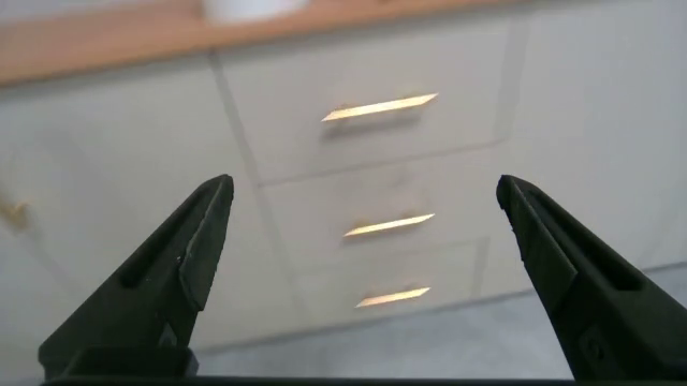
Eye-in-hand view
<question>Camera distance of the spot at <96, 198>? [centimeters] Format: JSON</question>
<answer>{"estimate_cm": 51.6}</answer>
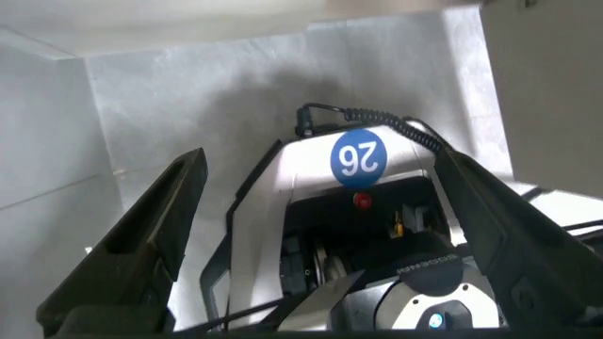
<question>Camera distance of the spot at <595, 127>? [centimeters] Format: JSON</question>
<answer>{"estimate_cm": 50.6}</answer>
